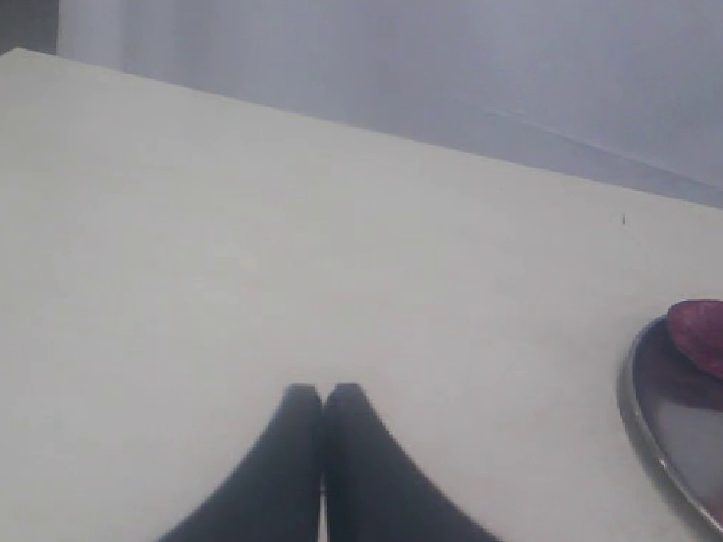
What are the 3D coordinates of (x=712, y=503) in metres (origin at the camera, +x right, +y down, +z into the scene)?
(0.169, 0.112, 0.357)

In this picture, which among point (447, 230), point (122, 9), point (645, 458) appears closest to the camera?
point (645, 458)

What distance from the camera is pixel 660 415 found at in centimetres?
40.4

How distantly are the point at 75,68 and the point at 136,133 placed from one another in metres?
0.140

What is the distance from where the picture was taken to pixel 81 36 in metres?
0.879

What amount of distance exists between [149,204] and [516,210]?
0.303 metres

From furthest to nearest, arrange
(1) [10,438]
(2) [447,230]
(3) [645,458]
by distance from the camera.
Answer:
(2) [447,230]
(3) [645,458]
(1) [10,438]

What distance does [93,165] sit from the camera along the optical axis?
51.8 centimetres

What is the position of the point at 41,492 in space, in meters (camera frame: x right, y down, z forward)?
(-0.134, 0.092, 0.295)

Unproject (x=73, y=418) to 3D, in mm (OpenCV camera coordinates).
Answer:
(-134, 68, 328)

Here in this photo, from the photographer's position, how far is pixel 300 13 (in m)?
0.923

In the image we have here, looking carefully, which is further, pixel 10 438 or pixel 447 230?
pixel 447 230

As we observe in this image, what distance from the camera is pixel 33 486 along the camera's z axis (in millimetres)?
297

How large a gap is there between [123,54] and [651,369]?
767 millimetres

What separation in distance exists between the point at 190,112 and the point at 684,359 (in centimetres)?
44.3

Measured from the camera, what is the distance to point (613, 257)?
0.572 meters

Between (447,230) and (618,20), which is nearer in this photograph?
(447,230)

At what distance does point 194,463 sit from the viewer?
32.1cm

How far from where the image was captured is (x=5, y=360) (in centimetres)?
34.9

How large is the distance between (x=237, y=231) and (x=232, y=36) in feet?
1.773

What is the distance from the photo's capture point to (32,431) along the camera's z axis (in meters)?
0.318

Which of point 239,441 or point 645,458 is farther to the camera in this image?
point 645,458

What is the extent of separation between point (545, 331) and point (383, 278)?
0.109 metres
